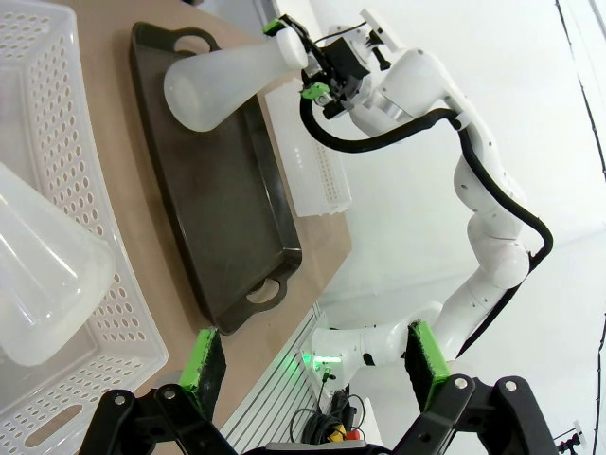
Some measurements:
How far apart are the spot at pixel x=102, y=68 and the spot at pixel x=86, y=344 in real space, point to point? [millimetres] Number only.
281
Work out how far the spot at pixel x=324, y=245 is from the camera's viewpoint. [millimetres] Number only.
827
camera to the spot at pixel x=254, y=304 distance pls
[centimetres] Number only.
46.5
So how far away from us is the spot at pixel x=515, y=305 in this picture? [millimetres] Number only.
1542
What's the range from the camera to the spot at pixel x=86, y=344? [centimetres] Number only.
23.9
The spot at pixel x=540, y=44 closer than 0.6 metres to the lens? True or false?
False.
